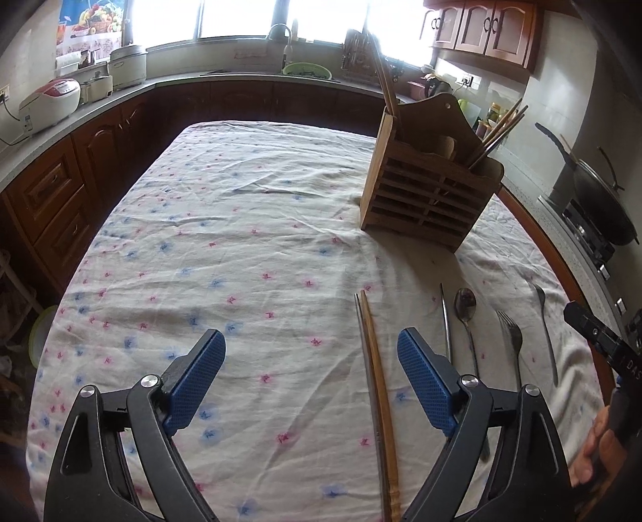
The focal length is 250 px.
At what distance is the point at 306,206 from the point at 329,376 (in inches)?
8.17

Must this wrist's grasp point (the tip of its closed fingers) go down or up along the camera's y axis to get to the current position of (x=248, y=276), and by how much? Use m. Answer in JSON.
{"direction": "up", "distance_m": 0.023}

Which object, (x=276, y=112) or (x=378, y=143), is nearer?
(x=378, y=143)

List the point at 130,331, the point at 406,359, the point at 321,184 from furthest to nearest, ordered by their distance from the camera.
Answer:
the point at 321,184 → the point at 130,331 → the point at 406,359

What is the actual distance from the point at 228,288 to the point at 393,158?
0.202 m

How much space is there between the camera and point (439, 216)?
266mm

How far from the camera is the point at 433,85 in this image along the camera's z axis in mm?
1096

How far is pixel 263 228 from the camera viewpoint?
0.872ft

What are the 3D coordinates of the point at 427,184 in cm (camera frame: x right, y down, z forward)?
(12.9, -8.6, 23.9)

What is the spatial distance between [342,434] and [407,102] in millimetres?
1543

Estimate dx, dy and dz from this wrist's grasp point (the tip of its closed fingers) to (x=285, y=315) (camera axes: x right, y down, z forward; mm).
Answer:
(-19, 7, 69)

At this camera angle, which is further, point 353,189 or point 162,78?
point 162,78

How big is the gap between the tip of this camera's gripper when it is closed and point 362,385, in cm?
7.9

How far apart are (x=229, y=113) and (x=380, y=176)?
1.299m

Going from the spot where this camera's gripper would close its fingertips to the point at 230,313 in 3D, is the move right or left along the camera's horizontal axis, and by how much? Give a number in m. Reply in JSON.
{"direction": "left", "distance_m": 0.063}

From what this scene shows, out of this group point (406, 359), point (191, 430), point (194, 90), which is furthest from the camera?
point (194, 90)

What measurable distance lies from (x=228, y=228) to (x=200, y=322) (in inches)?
4.50

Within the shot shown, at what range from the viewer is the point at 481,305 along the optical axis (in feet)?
0.785

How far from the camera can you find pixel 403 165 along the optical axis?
229 mm

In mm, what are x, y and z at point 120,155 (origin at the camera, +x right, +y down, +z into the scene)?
(-913, -525, 856)

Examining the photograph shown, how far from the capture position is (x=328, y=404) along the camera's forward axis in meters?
0.155

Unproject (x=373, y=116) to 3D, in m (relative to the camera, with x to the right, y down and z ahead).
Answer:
(0.370, -0.846, 1.211)

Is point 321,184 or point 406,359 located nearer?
point 406,359

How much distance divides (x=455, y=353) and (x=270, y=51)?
1.950 meters

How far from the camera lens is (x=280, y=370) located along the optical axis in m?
0.168

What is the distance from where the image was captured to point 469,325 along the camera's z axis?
218 millimetres

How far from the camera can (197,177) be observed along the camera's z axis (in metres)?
0.324
